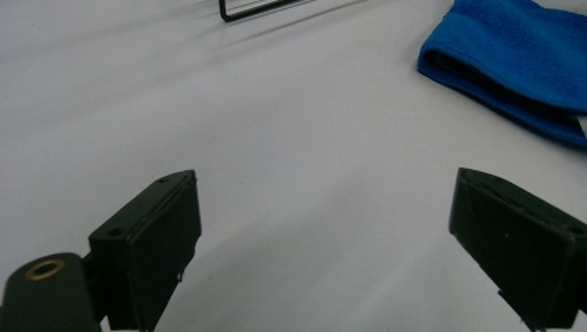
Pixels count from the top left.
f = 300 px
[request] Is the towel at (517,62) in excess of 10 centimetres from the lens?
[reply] yes
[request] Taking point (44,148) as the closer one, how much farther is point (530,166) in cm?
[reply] Close to 3.1 centimetres.
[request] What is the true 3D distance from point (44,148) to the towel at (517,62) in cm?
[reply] Somewhere around 29.4 centimetres.
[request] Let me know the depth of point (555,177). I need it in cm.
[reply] I'd say 17.3 centimetres.
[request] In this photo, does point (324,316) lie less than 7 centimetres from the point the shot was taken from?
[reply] no
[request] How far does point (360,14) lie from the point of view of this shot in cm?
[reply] Maybe 25.2 centimetres.
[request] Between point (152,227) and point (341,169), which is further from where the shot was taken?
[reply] It would be point (341,169).
